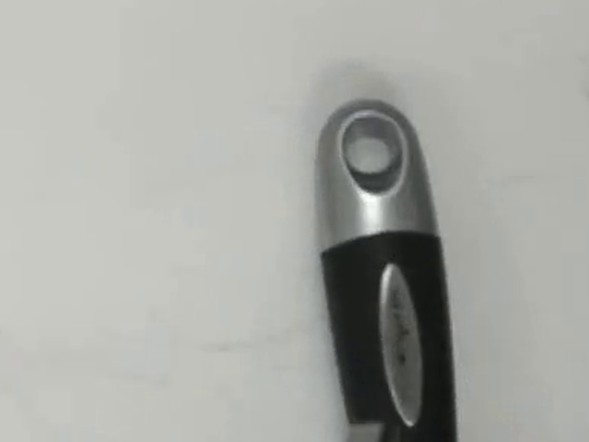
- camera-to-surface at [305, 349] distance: 0.28 metres
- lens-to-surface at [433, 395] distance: 0.26 metres
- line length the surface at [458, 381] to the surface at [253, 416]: 0.05 metres
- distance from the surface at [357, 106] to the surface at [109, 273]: 0.07 metres
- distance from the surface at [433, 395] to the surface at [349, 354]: 0.02 metres
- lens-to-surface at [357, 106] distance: 0.27 metres
